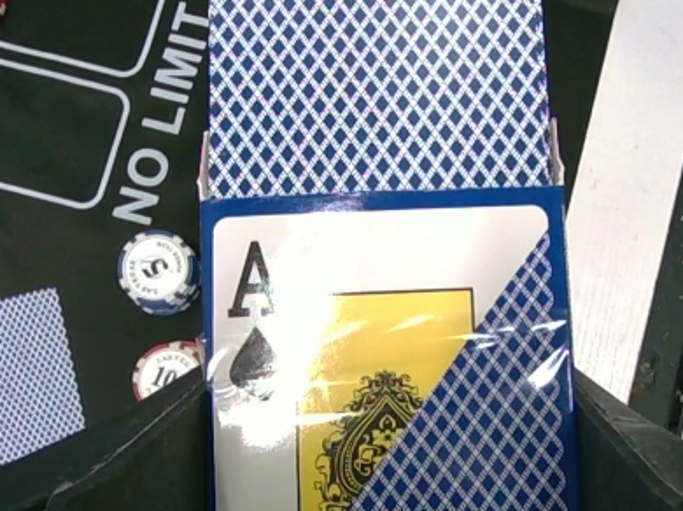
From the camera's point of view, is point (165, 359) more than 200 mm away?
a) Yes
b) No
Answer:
a)
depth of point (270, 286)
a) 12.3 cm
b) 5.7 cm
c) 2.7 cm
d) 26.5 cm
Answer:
a)
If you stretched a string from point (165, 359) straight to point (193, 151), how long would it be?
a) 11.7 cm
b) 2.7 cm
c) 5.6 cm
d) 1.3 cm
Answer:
a)
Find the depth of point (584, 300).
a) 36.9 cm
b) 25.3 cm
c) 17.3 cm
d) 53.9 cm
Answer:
a)
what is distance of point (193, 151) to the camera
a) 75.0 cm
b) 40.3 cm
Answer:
b)
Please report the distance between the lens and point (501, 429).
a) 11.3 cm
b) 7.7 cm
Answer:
a)
